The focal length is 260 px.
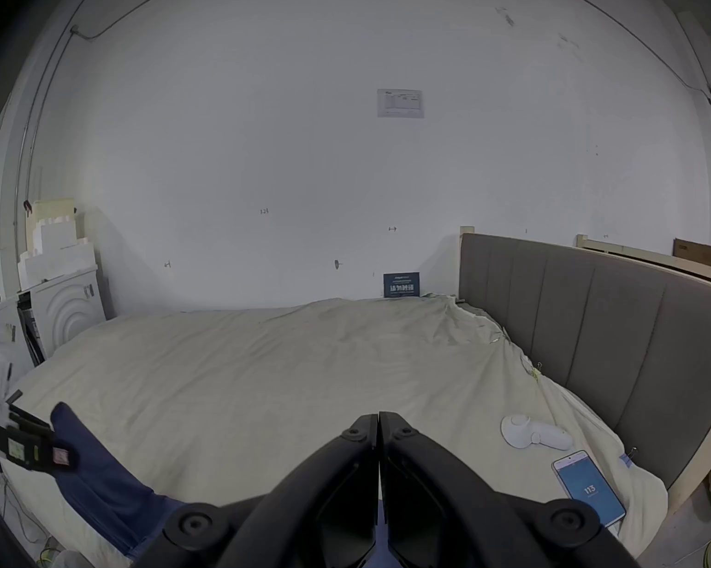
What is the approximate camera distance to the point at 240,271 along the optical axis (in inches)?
49.59

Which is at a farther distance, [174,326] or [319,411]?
[174,326]

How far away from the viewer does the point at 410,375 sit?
22.45 inches

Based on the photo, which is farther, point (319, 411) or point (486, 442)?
point (319, 411)

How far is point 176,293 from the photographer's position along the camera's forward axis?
128.3 cm

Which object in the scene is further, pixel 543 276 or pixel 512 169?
pixel 512 169

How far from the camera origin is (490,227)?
1.201 meters

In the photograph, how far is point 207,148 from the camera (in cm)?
112.4

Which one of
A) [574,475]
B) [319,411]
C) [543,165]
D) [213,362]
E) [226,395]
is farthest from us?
[543,165]

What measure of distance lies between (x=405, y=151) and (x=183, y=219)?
118.3 centimetres

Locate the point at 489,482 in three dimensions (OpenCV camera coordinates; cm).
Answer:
(18.9, 28.8, 27.2)

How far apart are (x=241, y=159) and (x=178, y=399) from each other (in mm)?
1097

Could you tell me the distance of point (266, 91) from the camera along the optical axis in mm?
1059

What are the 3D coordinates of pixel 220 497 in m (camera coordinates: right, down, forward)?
(-0.221, 0.319, 0.280)

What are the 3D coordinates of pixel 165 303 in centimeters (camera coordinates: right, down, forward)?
(-112.7, 9.4, 129.5)

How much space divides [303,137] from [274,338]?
36.27 inches

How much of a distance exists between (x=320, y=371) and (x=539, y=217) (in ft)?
4.467

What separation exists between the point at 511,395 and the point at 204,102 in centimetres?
178.4

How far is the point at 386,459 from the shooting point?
2.99 inches

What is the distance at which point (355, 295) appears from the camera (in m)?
1.282

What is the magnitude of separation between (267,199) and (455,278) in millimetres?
1008

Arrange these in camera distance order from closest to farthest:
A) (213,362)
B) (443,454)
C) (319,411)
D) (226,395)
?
(443,454), (319,411), (226,395), (213,362)

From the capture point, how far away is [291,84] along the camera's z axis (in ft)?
3.454
